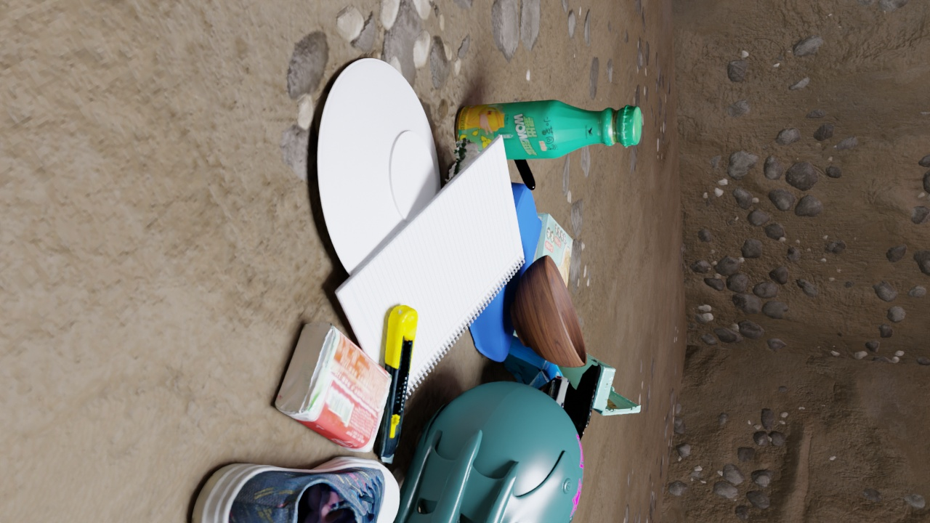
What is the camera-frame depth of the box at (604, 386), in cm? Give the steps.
Opposite edges: (587, 356), (630, 413)
Physical size parallel to the image plane: about 11.6 cm
Size in the image = sqrt((630 - 587)^2 + (413 - 356)^2) = 71 px
Focal length: about 670 px
Depth = focal length * physical size / size in the image = 670 * 11.6 / 71 = 109.5 cm
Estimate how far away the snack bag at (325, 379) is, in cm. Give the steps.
Opposite edges: (354, 343), (319, 434)
Physical size parallel to the image plane: about 8.3 cm
Size in the image = sqrt((354 - 319)^2 + (434 - 343)^2) = 97 px
Depth = focal length * physical size / size in the image = 670 * 8.3 / 97 = 57.3 cm
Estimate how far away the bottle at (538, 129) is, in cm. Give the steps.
Opposite edges: (455, 133), (642, 126)
Physical size parallel to the image plane: about 21.9 cm
Size in the image = sqrt((642 - 455)^2 + (133 - 126)^2) = 187 px
Depth = focal length * physical size / size in the image = 670 * 21.9 / 187 = 78.5 cm
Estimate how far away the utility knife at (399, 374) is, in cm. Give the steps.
Opposite edges: (404, 305), (382, 462)
Physical size parallel to the image plane: about 15.3 cm
Size in the image = sqrt((404 - 382)^2 + (462 - 305)^2) = 159 px
Depth = focal length * physical size / size in the image = 670 * 15.3 / 159 = 64.5 cm
